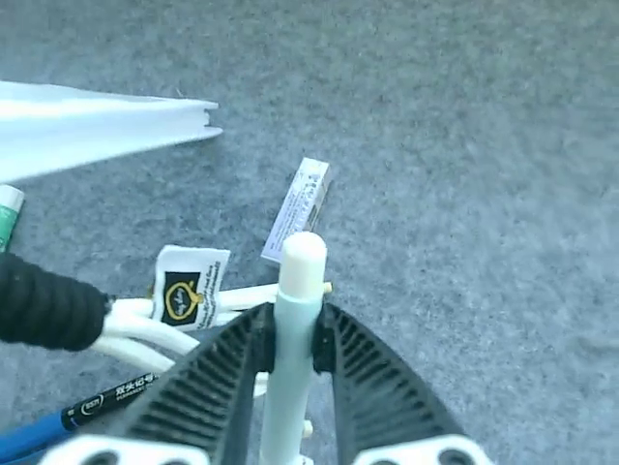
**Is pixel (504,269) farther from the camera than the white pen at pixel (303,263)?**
Yes.

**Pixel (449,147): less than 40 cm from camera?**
Yes.

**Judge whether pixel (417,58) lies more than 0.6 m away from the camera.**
No.

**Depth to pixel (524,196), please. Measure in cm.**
23

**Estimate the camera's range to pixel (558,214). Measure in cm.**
23

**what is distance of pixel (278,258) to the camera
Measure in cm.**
22

